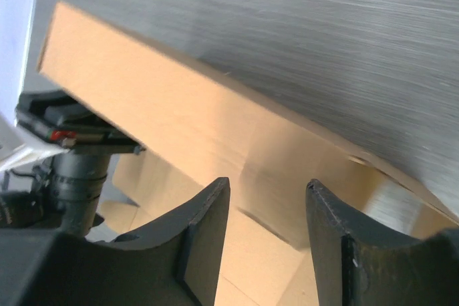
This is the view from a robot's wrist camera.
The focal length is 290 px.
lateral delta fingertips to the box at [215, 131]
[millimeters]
left: 31 millimetres
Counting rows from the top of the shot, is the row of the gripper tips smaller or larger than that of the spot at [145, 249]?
smaller
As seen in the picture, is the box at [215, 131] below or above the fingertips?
above
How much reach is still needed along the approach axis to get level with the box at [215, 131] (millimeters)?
around 37 millimetres
